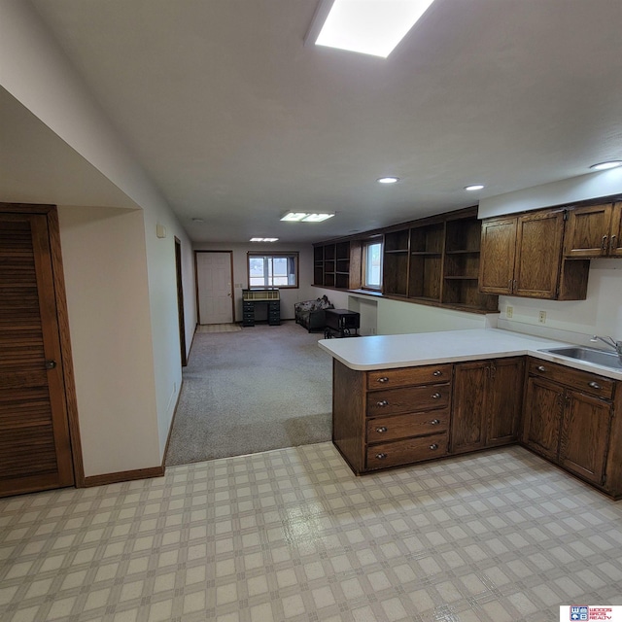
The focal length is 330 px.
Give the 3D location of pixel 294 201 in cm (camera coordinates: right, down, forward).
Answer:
(-17, -116, 352)

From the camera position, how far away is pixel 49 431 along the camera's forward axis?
2.24m

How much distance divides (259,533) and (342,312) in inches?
204

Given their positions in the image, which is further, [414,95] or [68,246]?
[68,246]

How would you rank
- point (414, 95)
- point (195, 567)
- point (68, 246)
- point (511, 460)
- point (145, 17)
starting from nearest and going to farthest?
point (145, 17) → point (414, 95) → point (195, 567) → point (68, 246) → point (511, 460)

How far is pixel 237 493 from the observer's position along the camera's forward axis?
2271mm

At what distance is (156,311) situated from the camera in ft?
8.80

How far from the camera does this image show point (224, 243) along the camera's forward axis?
865 cm

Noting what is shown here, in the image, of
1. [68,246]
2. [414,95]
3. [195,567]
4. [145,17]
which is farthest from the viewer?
[68,246]

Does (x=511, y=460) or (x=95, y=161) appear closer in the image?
(x=95, y=161)

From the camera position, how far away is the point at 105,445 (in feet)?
7.77

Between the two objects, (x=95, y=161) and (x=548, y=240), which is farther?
(x=548, y=240)

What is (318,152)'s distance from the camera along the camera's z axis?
2.01 m

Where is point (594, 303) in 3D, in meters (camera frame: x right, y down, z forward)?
(2.34, -0.06, 2.73)

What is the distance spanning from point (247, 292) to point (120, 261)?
639cm

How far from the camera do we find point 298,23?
930mm

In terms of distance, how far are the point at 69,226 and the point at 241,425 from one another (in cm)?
218

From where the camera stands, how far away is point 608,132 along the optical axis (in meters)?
1.71

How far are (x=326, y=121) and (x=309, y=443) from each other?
2.47m

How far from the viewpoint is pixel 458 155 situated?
2.04 meters

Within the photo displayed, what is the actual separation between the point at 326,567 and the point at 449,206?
3579mm

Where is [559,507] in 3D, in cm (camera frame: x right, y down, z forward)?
(159, 126, 212)

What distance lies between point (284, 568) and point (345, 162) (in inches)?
94.4
